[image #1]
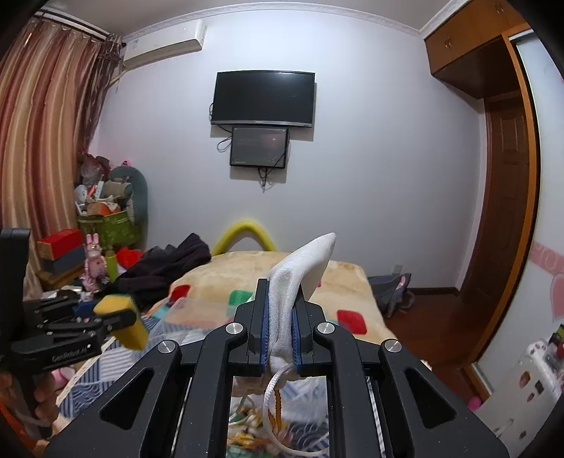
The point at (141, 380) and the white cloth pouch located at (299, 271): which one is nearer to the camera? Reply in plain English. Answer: The point at (141, 380) is nearer the lens.
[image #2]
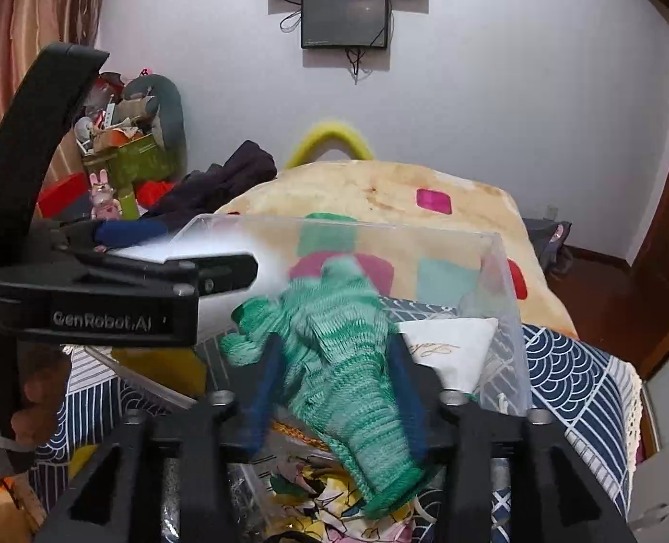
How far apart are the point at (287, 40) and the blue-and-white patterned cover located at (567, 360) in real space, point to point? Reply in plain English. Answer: Somewhere around 1557mm.
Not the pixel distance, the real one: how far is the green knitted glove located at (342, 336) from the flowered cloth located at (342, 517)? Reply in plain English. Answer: About 91mm.
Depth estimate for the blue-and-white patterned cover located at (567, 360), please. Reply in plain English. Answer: Approximately 175mm.
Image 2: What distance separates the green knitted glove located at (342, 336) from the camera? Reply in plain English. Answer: Depth: 112mm.
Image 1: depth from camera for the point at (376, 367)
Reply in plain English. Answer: 62mm.
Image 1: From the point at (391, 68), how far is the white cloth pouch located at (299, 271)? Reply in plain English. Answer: Roughly 1962mm in a straight line.
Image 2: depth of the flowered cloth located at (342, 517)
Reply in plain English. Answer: The camera is 103mm from the flowered cloth located at (342, 517).
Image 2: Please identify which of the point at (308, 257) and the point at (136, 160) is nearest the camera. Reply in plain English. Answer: It's the point at (308, 257).
